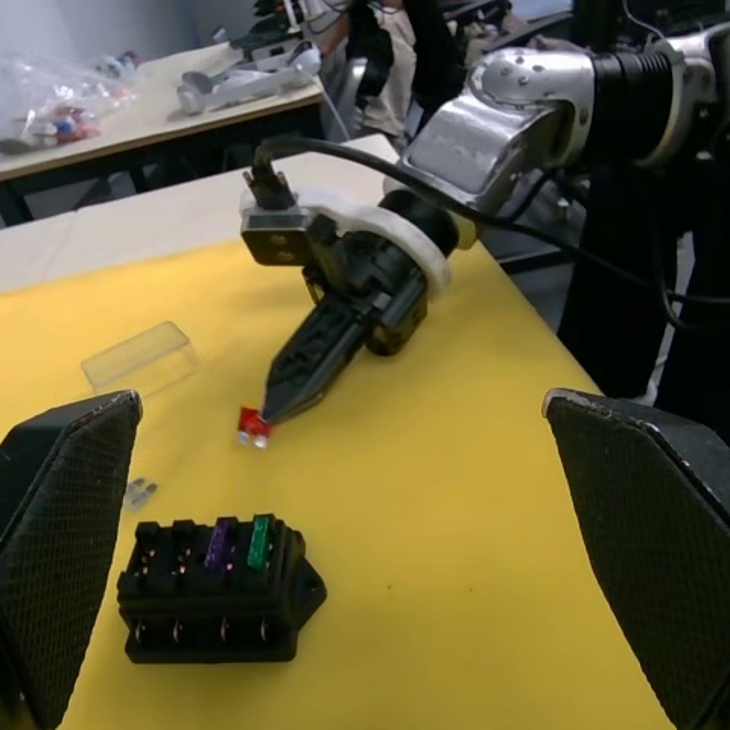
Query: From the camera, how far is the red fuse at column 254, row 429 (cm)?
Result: 29.9 centimetres
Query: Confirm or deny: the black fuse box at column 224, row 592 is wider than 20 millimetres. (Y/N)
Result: Y
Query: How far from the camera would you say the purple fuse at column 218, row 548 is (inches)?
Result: 8.3 inches
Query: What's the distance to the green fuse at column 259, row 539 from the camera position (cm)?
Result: 20.8 centimetres
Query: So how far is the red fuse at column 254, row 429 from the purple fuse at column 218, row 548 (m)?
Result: 0.095 metres
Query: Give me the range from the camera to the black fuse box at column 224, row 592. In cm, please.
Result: 20.0 centimetres
